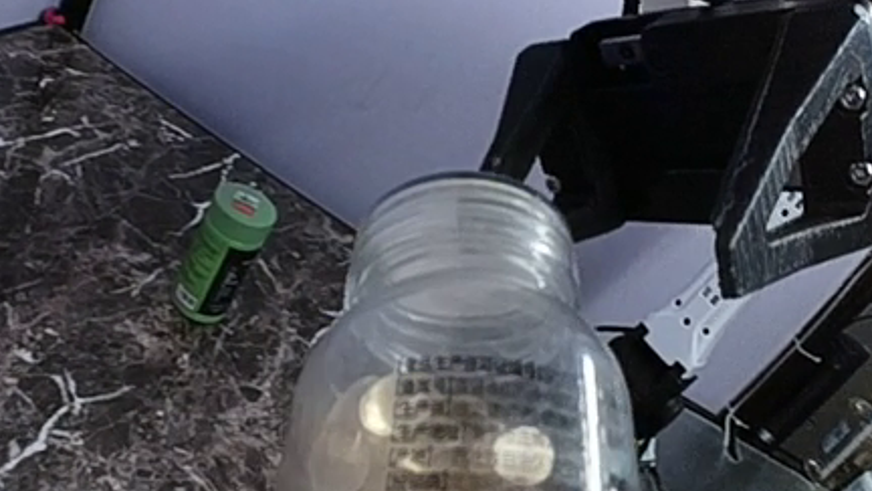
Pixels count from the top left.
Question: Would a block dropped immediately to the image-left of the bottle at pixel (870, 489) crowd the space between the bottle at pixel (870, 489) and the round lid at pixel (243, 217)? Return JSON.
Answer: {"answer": "yes"}

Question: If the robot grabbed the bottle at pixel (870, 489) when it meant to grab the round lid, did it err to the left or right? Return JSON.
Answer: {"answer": "right"}

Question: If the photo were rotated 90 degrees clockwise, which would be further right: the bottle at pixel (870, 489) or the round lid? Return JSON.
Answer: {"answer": "the round lid"}

